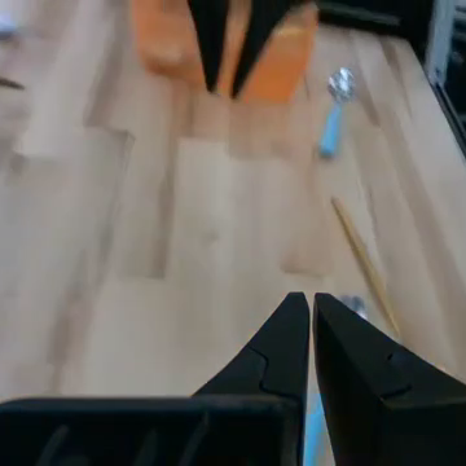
### If the gripper moves 150 mm in the direction it points, is it still short of the thin handle seen at x=328, y=146, or not? True or false?
true

### For the thin handle seen at x=328, y=146, what's the left/right correction for the gripper? [mm]
right 44 mm

